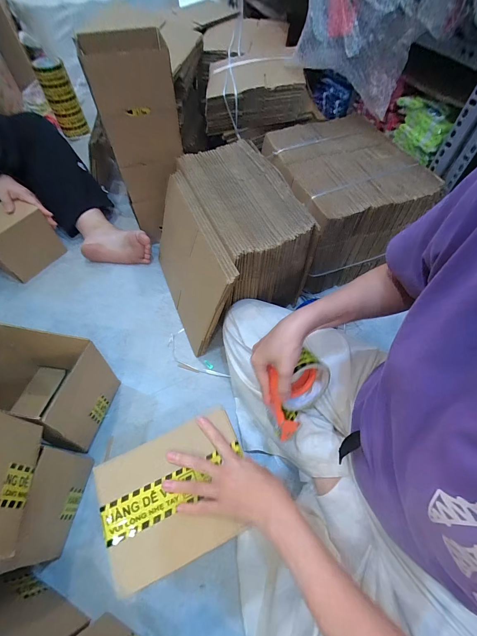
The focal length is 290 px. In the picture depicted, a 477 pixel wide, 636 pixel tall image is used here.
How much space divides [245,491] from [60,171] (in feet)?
3.185

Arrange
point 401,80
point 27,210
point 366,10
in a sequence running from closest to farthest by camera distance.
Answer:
point 366,10, point 401,80, point 27,210

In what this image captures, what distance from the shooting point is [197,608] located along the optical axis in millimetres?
455

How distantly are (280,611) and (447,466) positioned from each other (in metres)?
0.353

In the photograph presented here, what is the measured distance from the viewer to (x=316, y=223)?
555 millimetres

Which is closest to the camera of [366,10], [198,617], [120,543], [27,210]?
[120,543]

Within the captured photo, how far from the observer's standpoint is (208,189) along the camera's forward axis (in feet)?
1.989

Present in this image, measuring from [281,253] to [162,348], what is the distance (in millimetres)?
359

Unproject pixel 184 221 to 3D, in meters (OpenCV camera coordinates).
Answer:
(-0.116, -0.204, 0.620)

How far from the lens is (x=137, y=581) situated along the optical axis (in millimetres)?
340

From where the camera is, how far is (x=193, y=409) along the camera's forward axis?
0.625m

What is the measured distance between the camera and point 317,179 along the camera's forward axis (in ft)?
2.081

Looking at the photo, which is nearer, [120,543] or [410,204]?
[120,543]

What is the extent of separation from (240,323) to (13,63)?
4.743 feet

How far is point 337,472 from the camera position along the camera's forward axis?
467mm

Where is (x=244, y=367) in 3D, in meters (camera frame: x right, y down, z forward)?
(0.012, 0.096, 0.559)

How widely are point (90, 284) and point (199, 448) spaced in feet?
1.892

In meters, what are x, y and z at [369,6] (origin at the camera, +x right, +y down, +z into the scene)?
(0.253, -0.599, 0.562)

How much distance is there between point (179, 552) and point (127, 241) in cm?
68.2

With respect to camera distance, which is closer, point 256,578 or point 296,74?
point 256,578

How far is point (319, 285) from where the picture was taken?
2.531ft

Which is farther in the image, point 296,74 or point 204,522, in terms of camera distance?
point 296,74

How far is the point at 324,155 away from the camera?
67.5 cm
